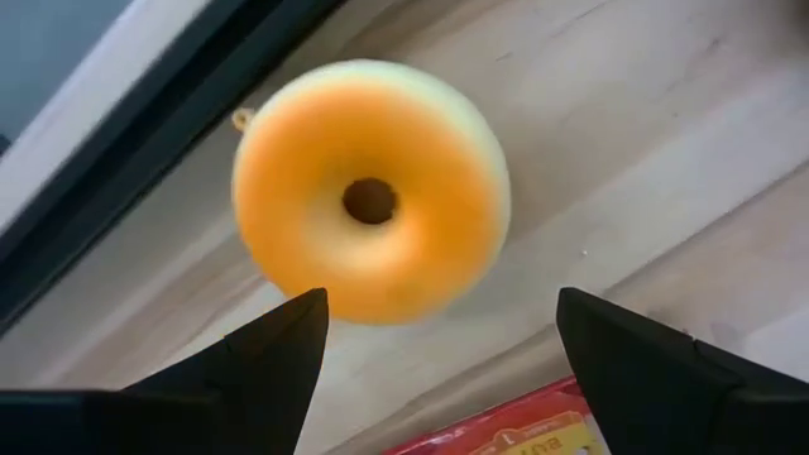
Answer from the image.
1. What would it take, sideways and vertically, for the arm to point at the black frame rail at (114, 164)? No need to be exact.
4 inches left and 1 inch up.
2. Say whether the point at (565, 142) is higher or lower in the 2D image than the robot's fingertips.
In the 2D image, the point at (565, 142) appears higher than the robot's fingertips.
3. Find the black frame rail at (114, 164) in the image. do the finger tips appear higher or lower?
In the image, the finger tips appear lower than the black frame rail at (114, 164).
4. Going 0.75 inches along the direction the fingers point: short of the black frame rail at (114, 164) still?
Yes.
